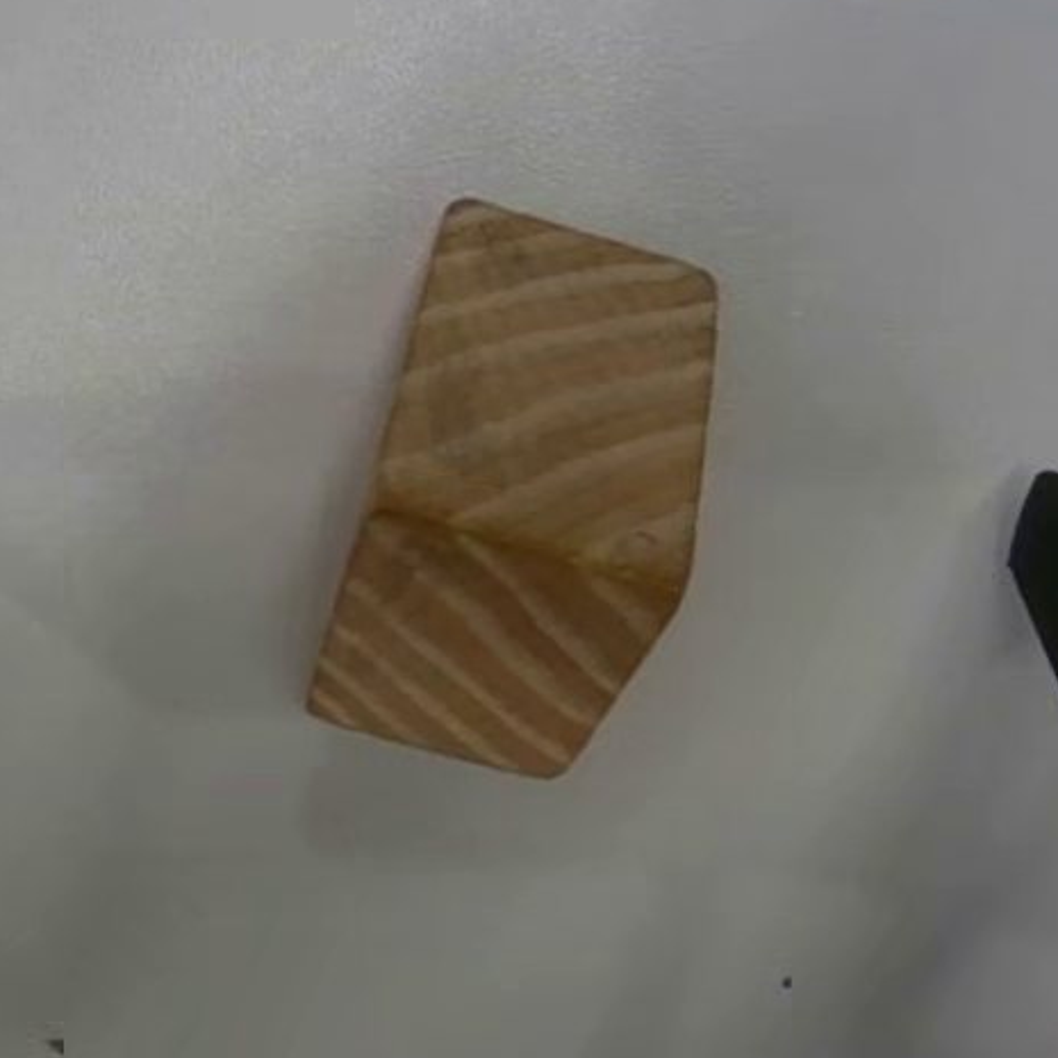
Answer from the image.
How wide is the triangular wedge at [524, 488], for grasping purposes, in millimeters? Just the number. 25
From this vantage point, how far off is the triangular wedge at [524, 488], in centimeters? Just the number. 10.9
